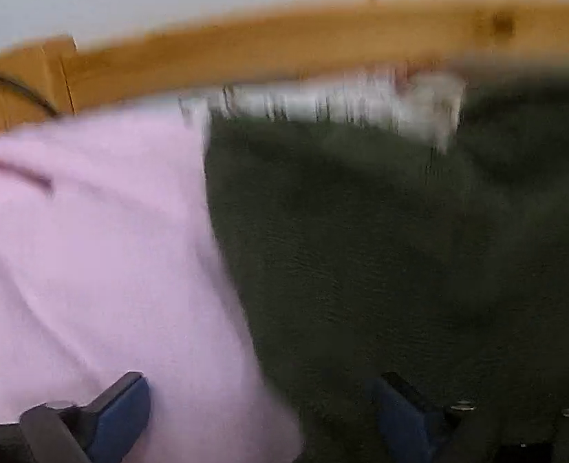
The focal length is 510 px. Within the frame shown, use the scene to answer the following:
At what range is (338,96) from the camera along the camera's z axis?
378 mm

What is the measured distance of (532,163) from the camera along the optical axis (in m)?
0.288

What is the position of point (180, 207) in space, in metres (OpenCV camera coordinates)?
(-0.047, -0.011, 0.232)

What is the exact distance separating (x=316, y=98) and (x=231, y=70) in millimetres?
91

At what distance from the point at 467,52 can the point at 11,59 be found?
400 millimetres

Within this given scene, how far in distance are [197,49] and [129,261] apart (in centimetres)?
27.4

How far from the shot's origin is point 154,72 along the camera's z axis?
0.426 m

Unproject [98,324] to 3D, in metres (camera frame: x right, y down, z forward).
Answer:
(-0.067, 0.033, 0.173)

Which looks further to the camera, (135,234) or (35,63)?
(35,63)

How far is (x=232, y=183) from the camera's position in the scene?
21.0 cm

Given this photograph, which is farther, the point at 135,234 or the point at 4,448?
the point at 135,234

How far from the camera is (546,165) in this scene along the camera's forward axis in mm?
282

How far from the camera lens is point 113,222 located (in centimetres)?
21.3

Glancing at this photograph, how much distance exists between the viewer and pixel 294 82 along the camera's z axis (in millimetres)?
406

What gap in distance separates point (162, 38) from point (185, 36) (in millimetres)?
21

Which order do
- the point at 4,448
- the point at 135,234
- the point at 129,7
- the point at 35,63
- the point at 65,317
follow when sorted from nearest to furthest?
the point at 4,448, the point at 65,317, the point at 135,234, the point at 35,63, the point at 129,7

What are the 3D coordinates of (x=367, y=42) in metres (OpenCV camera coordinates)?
(0.070, -0.156, 0.402)

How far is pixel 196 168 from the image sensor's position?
258mm

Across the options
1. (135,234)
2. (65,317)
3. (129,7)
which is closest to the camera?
(65,317)

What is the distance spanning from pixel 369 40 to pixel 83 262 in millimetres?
308

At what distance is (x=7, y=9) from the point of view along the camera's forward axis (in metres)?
0.466

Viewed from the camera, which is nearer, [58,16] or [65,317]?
[65,317]

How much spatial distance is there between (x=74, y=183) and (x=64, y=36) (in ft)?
0.980
